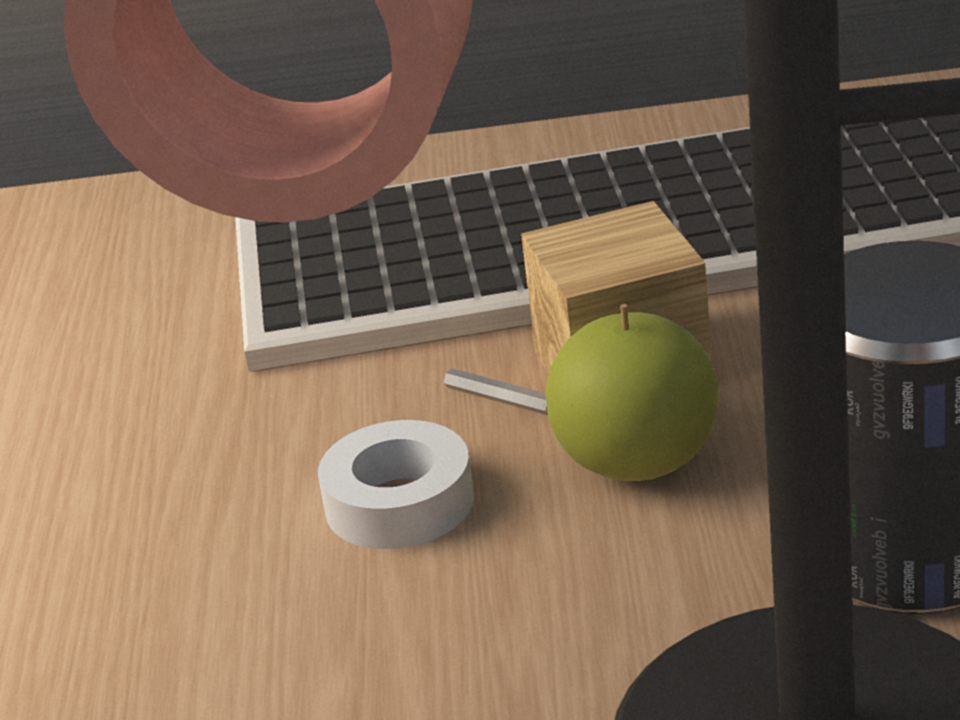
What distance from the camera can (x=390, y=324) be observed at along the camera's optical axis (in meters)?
0.89

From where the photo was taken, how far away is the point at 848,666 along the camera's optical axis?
62.7 centimetres

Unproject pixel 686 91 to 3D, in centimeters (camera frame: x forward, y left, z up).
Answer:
(116.7, -11.6, 15.1)

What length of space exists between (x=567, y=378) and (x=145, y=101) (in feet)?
0.82

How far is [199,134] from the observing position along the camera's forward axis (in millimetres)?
580

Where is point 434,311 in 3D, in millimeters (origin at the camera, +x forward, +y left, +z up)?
(894, 20, 21)

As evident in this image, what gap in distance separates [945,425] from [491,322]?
275 millimetres

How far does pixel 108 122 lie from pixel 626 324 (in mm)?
263

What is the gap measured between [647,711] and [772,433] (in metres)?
0.13

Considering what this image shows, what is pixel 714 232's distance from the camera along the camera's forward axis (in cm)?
92.1

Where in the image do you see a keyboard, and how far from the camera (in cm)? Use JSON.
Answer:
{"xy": [476, 222], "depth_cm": 95.2}

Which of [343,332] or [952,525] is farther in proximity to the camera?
[343,332]

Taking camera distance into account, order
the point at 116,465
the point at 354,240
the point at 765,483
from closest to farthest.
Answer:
the point at 765,483 → the point at 116,465 → the point at 354,240

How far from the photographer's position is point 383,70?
1152mm

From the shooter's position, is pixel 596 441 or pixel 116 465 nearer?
pixel 596 441

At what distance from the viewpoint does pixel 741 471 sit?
2.606ft

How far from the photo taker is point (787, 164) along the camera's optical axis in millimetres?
532

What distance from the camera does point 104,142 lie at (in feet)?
3.83
